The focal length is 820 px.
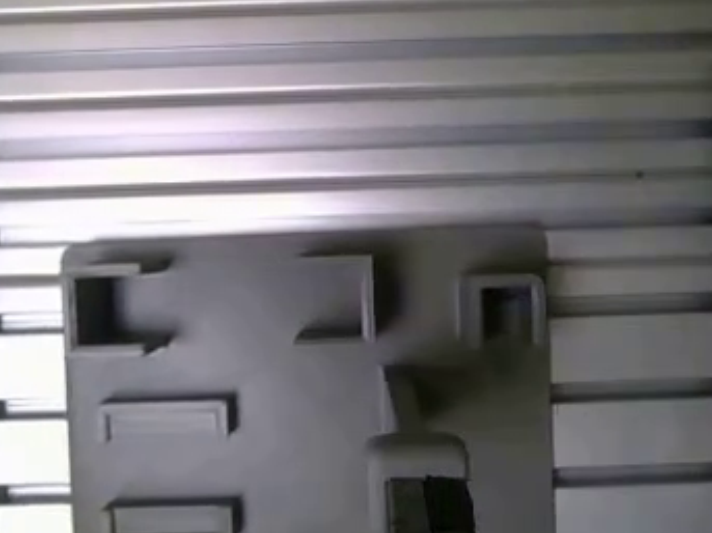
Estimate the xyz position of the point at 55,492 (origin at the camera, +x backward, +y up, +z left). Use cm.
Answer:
(-37.7, -10.4, 13.8)

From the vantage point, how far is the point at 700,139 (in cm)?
36.9

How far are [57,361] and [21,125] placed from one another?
10.9cm

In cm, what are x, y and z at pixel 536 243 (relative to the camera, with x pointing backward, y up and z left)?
(-36.8, 1.0, -8.1)

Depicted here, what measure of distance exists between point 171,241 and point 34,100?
0.300 feet

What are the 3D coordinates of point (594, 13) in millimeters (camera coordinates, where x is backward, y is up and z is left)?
(-367, 114, -108)

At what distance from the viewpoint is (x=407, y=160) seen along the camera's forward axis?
0.371 meters

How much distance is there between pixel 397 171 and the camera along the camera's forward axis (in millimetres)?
371

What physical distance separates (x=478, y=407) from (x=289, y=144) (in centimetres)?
14.6

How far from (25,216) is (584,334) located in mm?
260

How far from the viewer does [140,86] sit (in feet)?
1.216

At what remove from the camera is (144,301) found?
1.202 ft

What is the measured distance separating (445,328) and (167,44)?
17.9cm

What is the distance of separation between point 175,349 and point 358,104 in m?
0.137

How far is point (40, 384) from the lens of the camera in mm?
375

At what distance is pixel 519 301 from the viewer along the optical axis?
0.350 m

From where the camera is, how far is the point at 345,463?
0.368 meters

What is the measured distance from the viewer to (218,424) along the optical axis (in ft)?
1.184
